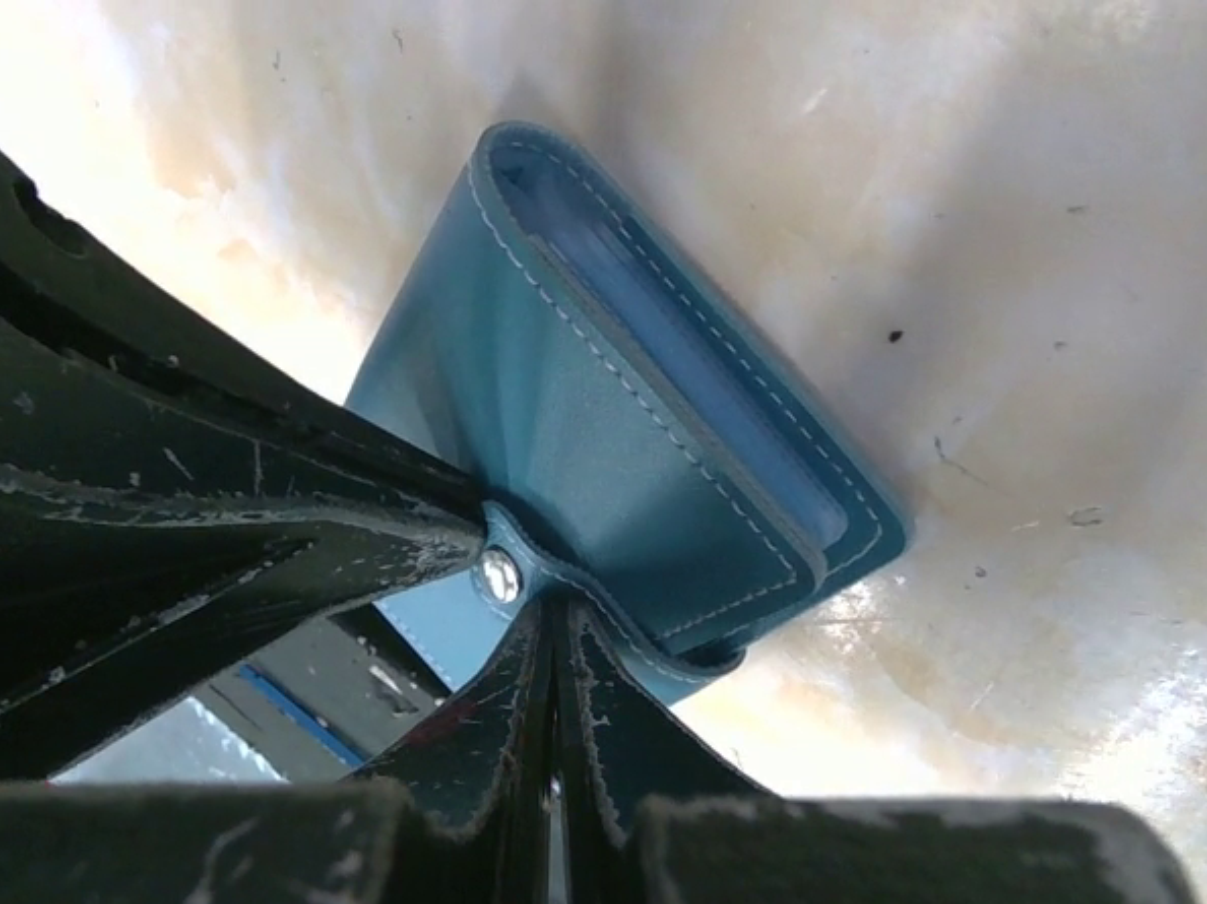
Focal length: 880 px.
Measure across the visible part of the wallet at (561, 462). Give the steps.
True size ≈ 7.9 cm
Opposite edges: (405, 284), (737, 663)
Size in pixels = sqrt((737 - 405)^2 + (663 - 284)^2) = 504 px
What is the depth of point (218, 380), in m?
0.105
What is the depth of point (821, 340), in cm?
11.3
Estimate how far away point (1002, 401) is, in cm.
10.3
